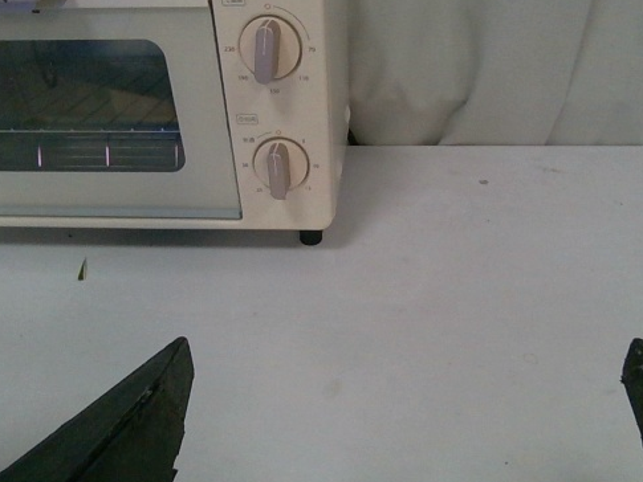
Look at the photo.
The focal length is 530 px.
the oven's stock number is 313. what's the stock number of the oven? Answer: the oven's stock number is 313.
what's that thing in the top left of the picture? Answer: it's a cream-coloured toaster oven.
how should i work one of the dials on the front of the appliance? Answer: grip its raised ridge and twist
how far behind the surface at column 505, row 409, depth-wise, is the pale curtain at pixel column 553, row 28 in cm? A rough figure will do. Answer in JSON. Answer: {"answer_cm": 20}
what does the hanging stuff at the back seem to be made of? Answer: fabric
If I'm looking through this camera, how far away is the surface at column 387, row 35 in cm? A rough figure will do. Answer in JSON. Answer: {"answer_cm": 49}
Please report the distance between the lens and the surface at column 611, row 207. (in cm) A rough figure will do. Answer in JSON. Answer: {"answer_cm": 44}
